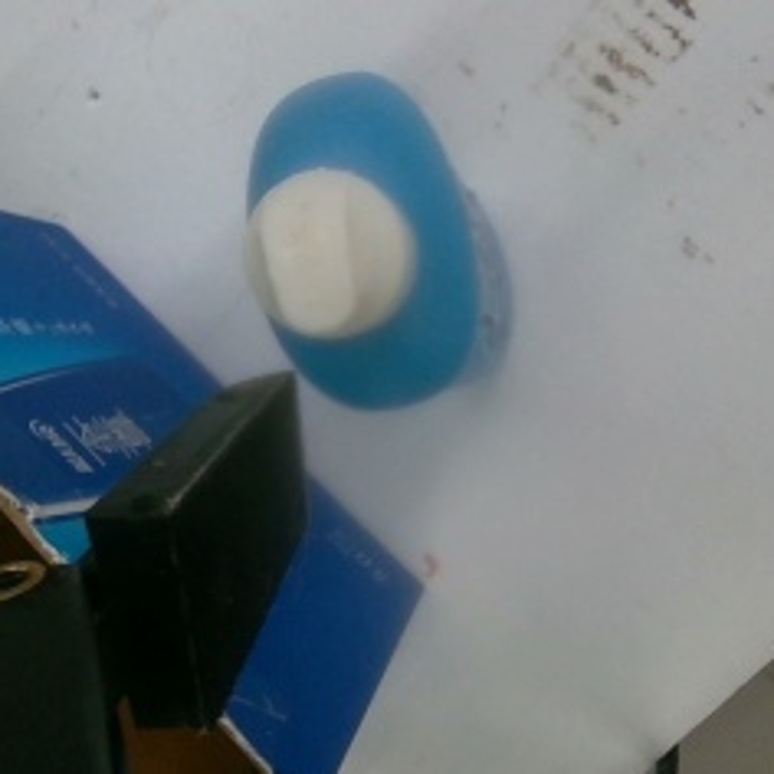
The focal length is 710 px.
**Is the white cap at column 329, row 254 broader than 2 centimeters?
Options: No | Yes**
Yes

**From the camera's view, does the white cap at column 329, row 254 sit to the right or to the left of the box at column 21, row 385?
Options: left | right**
right

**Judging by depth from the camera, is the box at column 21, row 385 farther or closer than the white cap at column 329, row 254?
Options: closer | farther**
farther

